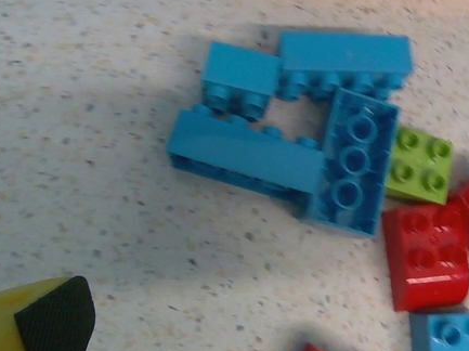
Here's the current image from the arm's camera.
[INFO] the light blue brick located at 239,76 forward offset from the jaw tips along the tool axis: 11 centimeters
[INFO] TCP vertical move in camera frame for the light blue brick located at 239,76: up
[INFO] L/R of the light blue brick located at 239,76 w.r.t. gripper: left
